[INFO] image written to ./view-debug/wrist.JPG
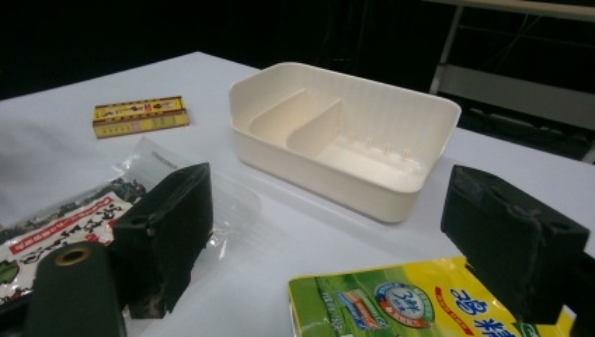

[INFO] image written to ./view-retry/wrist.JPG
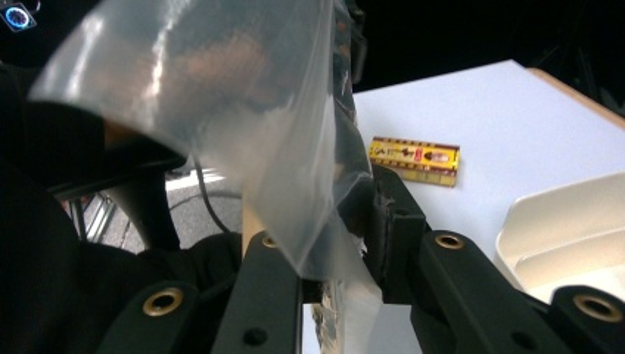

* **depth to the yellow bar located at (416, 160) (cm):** 43.0
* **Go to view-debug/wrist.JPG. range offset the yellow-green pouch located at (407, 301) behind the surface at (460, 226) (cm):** 12.8
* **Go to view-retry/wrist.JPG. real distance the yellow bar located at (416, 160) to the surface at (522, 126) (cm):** 19.5
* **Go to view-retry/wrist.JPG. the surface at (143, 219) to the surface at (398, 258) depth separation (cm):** 48.3
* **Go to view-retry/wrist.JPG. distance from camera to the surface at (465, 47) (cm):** 127.0
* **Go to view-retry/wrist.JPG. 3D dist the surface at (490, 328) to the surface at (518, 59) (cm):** 166.2
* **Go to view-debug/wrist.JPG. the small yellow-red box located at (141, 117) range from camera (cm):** 41.9
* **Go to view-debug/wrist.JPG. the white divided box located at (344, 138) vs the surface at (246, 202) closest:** surface at (246, 202)
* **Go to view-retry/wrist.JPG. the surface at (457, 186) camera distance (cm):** 41.5
